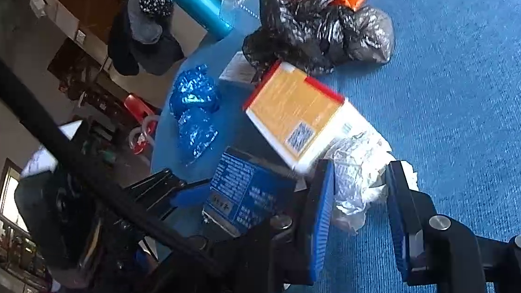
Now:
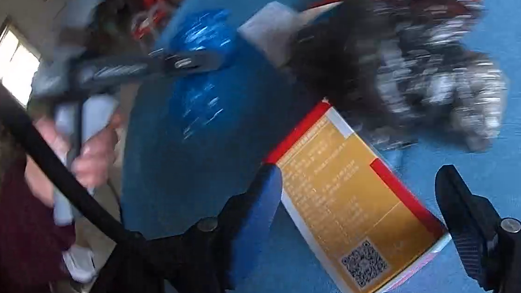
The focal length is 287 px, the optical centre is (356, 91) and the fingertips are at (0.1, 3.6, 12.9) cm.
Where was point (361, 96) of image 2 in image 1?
[285, 50]
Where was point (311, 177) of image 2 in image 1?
[271, 102]
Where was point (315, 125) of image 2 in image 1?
[273, 74]
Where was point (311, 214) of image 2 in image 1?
[270, 123]
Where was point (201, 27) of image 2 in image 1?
[189, 81]
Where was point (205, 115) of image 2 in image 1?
[206, 138]
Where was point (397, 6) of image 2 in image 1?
out of view
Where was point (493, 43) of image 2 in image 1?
[385, 4]
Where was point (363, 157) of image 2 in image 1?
[300, 78]
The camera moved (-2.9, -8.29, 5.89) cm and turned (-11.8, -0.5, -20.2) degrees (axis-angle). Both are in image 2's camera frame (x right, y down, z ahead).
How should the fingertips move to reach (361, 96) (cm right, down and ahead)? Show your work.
Match in image 1: (285, 50)
Lens distortion: small
Without the rotation = (285, 50) rotated by (11.8, 0.5, 20.2) degrees = (314, -35)
Shift in y = -35 − 96 = -131 px
Pixels from centre = -35 − 91 = -126 px
Depth = (focal length × move down − pixels from centre × move ahead) / shift = (287 × (-8.29) − (-126) × 5.89) / (-131) = (-2379.23 − (-742.14)) / (-131) = -1637.09 / (-131) = 12.5 cm
Right of the camera = (x − centre x) × depth / focal length = (361 − 356) × 12.5 / 287 = 0.2 cm
Down from the camera = (y − centre y) × depth / focal length = (96 − 91) × 12.5 / 287 = 0.2 cm
From the fingertips = (right, down, depth) − fingertips = (0.2, 0.2, 12.5) − (0.1, 3.6, 12.9) = (0.1, -3.4, -0.4) cm
Between the fingers? no
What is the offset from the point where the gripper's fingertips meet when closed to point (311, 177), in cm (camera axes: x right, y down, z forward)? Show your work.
Match in image 1: (271, 102)
Lens distortion: small
Without the rotation = (271, 102) rotated by (11.8, 0.5, 20.2) degrees = (284, 13)
Shift in y = 13 − 177 = -164 px
Pixels from centre = 13 − 91 = -78 px
Depth = (focal length × move down − pixels from centre × move ahead) / shift = (287 × (-8.29) − (-78) × 5.89) / (-164) = (-2379.23 − (-459.42)) / (-164) = -1919.81 / (-164) = 11.7 cm
Right of the camera ≈ -1.9 cm
Down from the camera ≈ 3.7 cm
From the fingertips = (right, down, depth) − fingertips = (-1.9, 3.7, 11.7) − (0.1, 3.6, 12.9) = (-2.0, 0.1, -1.2) cm
Between the fingers? maybe
